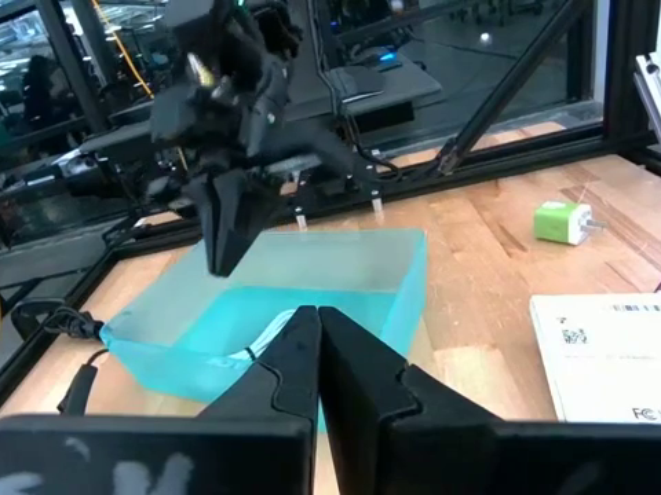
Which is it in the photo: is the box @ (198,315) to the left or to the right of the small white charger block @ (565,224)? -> left
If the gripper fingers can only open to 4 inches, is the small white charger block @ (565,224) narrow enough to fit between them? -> yes
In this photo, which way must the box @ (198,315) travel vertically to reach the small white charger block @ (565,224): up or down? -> up
